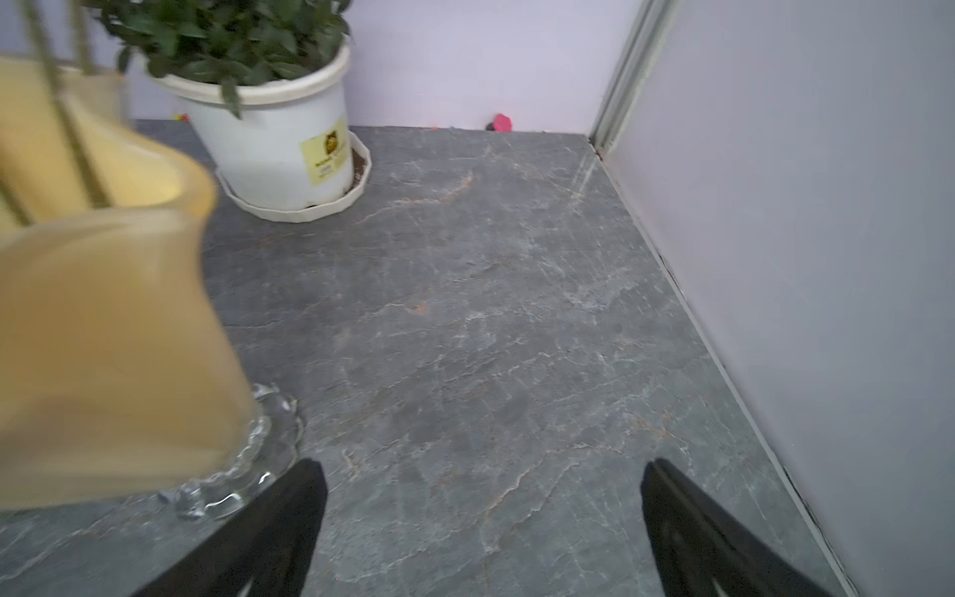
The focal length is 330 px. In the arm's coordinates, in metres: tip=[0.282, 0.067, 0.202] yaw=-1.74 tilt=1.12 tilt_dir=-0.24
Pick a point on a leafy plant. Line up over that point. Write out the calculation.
Leafy plant: pixel (230, 44)
Going straight down, the gripper lands at: (441, 530)
Offset right in the picture ≈ -0.192 m
Offset up in the picture ≈ 0.271 m
Picture right, in the arm's axes = (cos(yaw), sin(yaw)) = (cos(-1.74), sin(-1.74)) = (-0.168, -0.986)
Picture up, in the arm's axes = (-sin(yaw), cos(yaw)) = (0.986, -0.168)
Move = offset right * picture right + offset up * picture up = -0.192 * (-0.168, -0.986) + 0.271 * (0.986, -0.168) = (0.299, 0.144) m
Goal = tip + move = (0.282, 0.067) + (0.299, 0.144) = (0.581, 0.211) m
Distance to move = sqrt(0.299^2 + 0.144^2) = 0.332 m
Lined up before the move (within 0.02 m)? 0.332 >= 0.02, so no
